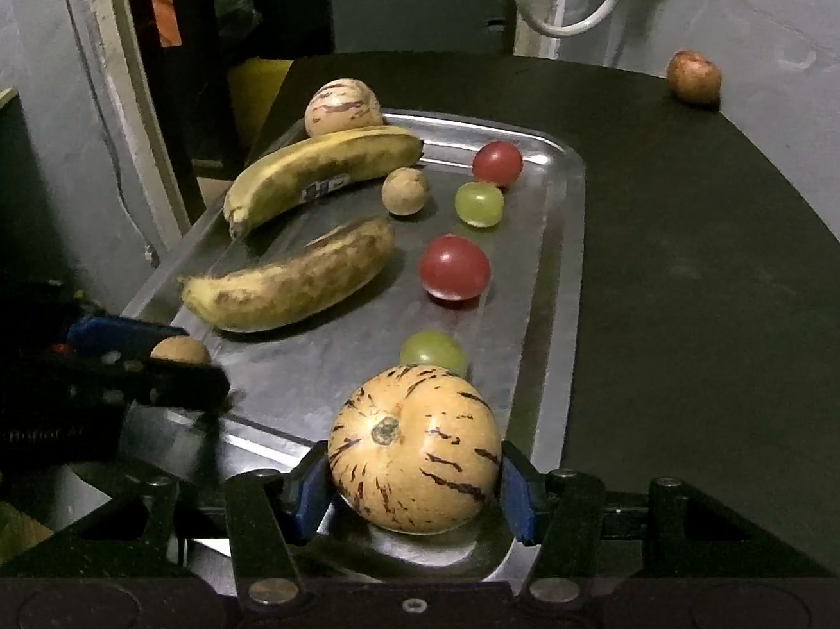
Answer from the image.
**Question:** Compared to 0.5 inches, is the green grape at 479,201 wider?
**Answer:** yes

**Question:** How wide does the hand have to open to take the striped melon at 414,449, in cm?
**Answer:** 4.6 centimetres

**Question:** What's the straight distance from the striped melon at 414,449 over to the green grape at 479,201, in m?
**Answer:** 0.174 metres

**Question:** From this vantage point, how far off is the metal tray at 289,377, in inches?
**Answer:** 8.1 inches

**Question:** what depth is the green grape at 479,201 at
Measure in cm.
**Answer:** 25.3 centimetres

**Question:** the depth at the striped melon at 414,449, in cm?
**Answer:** 11.6 centimetres

